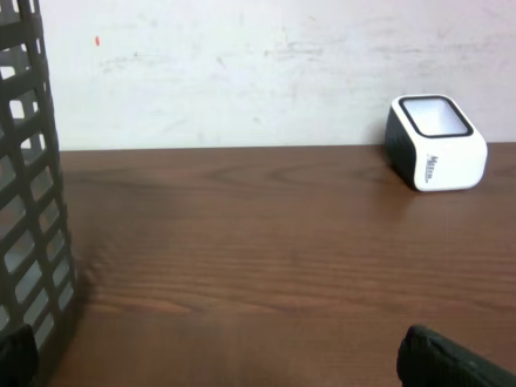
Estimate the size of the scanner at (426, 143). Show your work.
Actual span ≈ 12.4 cm
Opposite edges: (384, 143), (486, 143)
Apparent span = 486 - 384 = 102 px
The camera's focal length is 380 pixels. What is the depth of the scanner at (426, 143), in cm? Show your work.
Depth = focal length * actual span / apparent span = 380 * 12.4 / 102 = 46.2 cm
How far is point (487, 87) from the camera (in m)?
0.547
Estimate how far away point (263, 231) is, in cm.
41.6
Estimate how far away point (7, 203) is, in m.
0.192
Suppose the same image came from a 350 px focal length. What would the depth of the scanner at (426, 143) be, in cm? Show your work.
Depth = focal length * actual span / apparent span = 350 * 12.4 / 102 = 42.5 cm
